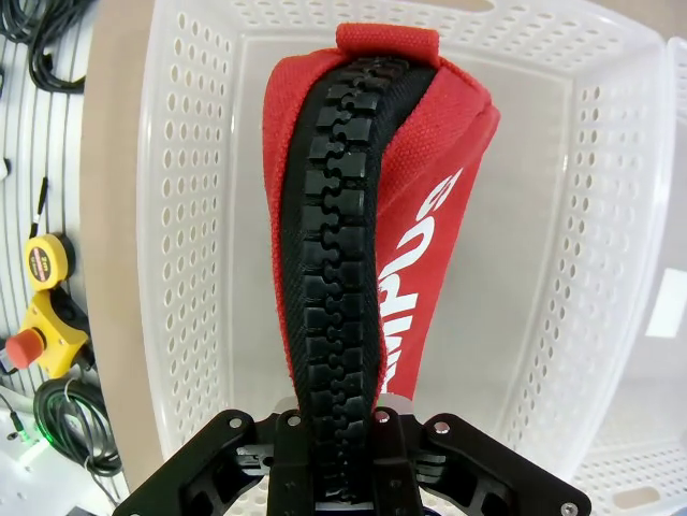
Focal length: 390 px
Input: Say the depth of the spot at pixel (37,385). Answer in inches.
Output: around 16.8 in
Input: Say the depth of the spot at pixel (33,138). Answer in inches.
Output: around 13.3 in
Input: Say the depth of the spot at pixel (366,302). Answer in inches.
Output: around 3.1 in
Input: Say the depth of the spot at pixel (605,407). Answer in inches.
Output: around 6.0 in
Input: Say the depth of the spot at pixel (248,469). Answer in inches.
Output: around 4.0 in
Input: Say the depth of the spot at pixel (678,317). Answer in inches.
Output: around 8.3 in
